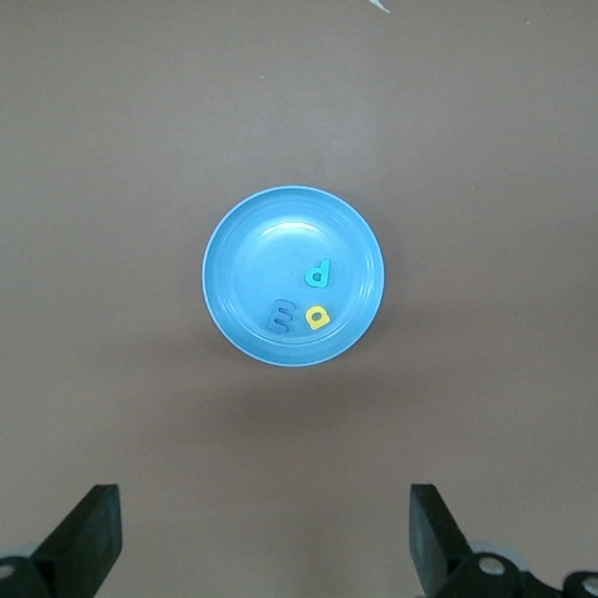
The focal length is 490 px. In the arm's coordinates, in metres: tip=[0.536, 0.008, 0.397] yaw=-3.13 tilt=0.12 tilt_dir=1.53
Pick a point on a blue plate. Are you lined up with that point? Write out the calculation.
Blue plate: at (269, 248)
Where the gripper would land: (291, 291)
Gap right in the picture ≈ -0.023 m
Gap up in the picture ≈ 0.048 m
Picture right, in the arm's axes = (cos(yaw), sin(yaw)) = (cos(-3.13), sin(-3.13)) = (-1.000, -0.012)
Picture up, in the arm's axes = (-sin(yaw), cos(yaw)) = (0.012, -1.000)
Move = gap right × picture right + gap up × picture up = -0.023 × (-1.000, -0.012) + 0.048 × (0.012, -1.000) = (0.024, -0.048) m
New position = tip + move = (0.536, 0.008) + (0.024, -0.048) = (0.560, -0.040) m
Length of the move = √(0.024² + (-0.048)²) = 0.054 m
Lined up (within 0.02 m)? 0.054 ≥ 0.02, so no
